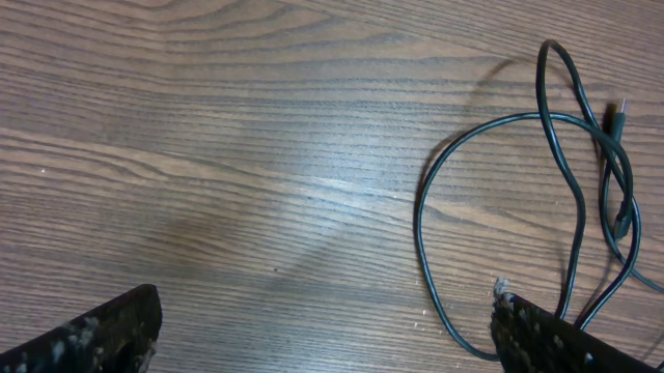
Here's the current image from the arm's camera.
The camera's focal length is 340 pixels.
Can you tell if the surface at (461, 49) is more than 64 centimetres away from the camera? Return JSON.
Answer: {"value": false}
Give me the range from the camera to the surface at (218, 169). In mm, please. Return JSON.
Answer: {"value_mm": 230}
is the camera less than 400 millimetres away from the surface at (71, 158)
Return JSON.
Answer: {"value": true}
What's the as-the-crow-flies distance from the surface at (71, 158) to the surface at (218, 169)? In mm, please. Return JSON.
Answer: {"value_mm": 93}
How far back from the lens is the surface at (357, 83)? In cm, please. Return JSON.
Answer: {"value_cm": 24.9}
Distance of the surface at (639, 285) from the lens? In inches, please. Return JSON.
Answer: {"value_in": 10.9}
